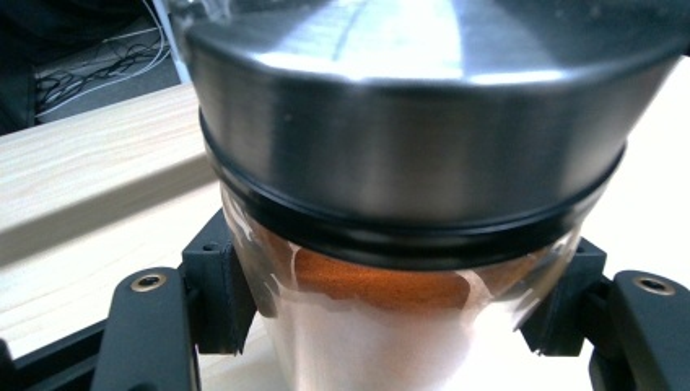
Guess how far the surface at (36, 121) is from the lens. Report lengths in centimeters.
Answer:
about 159.9 centimeters
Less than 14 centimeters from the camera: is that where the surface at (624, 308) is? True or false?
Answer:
true
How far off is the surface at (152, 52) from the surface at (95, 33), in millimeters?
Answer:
about 279 millimeters
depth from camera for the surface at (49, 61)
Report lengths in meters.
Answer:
about 1.855 meters
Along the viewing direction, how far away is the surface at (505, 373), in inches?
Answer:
about 7.0 inches
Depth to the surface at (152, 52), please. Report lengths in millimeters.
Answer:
about 2043 millimeters
